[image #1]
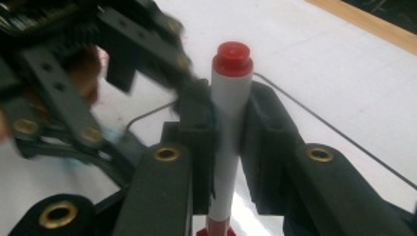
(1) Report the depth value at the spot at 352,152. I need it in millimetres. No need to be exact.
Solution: 266 mm
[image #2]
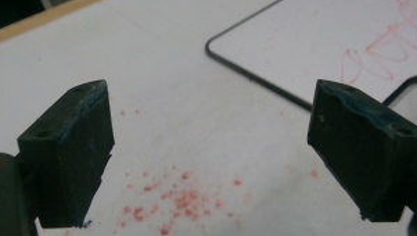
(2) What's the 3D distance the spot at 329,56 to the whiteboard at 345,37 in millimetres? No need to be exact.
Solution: 30 mm
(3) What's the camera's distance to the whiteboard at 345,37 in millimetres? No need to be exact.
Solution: 250 mm
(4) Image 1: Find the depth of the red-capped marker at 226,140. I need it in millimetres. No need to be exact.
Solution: 96 mm
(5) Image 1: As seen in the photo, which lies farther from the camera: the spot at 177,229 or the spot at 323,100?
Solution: The spot at 323,100
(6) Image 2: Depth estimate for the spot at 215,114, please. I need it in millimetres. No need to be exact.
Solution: 213 mm
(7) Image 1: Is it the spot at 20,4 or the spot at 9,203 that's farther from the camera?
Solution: The spot at 9,203
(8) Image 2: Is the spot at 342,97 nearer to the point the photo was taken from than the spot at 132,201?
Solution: Yes
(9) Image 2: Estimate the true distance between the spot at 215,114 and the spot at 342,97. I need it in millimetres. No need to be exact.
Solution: 124 mm
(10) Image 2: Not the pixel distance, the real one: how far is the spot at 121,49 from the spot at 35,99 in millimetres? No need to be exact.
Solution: 90 mm
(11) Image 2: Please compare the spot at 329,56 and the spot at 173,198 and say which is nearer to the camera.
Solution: The spot at 173,198
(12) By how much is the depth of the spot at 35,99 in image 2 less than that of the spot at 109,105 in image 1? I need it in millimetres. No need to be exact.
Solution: 40 mm
